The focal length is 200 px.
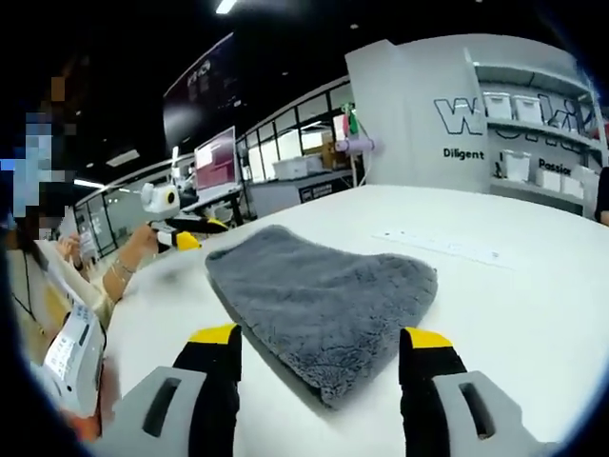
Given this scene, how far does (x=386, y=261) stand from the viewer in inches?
8.90

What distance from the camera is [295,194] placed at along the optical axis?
225.5 cm

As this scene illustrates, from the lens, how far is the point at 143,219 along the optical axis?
0.971 feet

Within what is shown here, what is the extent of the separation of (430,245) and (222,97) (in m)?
0.774

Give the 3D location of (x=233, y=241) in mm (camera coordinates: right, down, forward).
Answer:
(-229, 9, 530)

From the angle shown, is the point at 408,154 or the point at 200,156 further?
the point at 408,154

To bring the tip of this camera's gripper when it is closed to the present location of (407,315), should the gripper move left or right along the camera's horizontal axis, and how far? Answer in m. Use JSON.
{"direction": "right", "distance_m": 0.071}

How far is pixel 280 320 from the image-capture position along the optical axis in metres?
0.176

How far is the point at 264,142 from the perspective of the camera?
210.92 inches

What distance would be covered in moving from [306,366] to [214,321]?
0.170 metres

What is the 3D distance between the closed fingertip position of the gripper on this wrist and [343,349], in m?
0.027

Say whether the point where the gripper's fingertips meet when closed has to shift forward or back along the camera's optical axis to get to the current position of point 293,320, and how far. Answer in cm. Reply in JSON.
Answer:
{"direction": "forward", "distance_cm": 4.3}

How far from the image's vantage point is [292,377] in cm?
14.9

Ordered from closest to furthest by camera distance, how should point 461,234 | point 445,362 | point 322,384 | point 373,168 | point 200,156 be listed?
1. point 445,362
2. point 322,384
3. point 461,234
4. point 200,156
5. point 373,168

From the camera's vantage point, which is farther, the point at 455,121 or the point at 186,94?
the point at 455,121

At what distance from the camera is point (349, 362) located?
0.121m

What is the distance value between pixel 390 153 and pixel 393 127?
1.205ft

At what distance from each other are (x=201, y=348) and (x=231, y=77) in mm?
763

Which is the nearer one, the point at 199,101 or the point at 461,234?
the point at 461,234

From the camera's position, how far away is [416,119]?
194.6 centimetres

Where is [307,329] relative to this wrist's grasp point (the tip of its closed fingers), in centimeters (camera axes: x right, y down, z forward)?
(-1.8, 2.1, 2.7)

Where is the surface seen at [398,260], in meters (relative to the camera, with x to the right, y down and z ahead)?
(0.096, 0.026, 0.220)

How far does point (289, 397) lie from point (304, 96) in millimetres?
4773

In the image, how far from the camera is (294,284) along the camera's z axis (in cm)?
23.9

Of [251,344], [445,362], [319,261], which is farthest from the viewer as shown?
[319,261]

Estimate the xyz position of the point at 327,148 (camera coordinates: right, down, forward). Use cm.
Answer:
(16.7, -126.3, 263.4)

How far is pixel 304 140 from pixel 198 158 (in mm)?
3877
